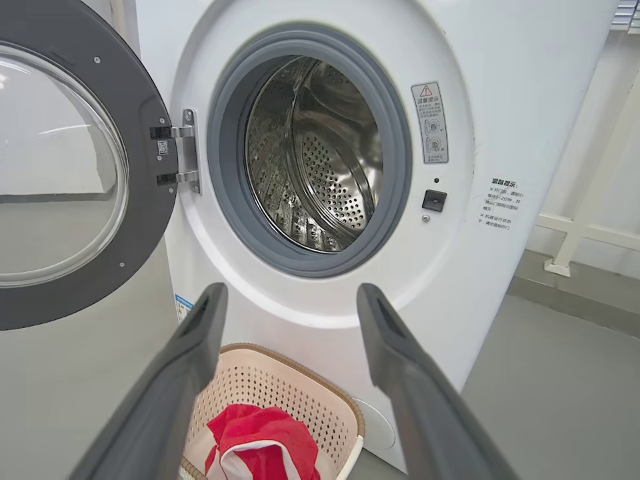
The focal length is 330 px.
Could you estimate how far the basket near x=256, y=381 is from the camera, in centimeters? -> About 59.6 cm
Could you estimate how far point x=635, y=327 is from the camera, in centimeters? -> About 101.3 cm
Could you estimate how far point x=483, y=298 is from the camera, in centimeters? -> About 37.8 cm
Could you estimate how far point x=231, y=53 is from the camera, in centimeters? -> About 46.7 cm
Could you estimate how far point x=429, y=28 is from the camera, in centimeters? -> About 33.9 cm
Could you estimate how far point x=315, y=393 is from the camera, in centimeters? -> About 54.1 cm
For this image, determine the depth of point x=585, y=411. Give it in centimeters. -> About 74.3 cm
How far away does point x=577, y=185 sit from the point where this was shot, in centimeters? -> About 119.9 cm
